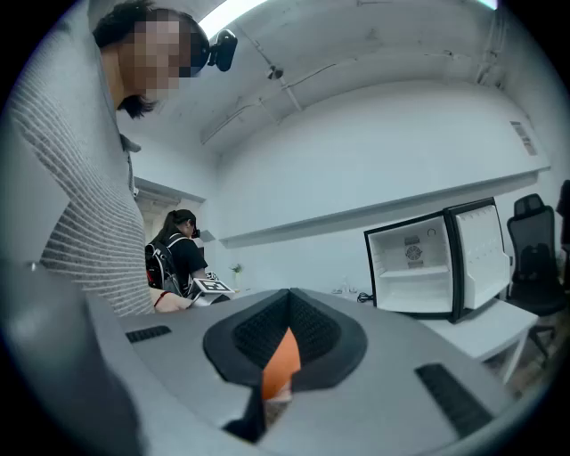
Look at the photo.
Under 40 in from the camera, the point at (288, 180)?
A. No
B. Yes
A.
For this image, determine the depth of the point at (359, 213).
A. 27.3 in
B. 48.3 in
B.
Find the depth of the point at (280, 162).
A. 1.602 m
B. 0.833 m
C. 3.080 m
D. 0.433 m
A.
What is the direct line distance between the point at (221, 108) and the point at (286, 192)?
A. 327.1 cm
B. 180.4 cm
B.
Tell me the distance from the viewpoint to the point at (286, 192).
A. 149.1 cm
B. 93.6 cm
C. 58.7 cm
A.
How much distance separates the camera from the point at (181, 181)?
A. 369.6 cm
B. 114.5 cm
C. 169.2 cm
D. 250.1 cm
C.
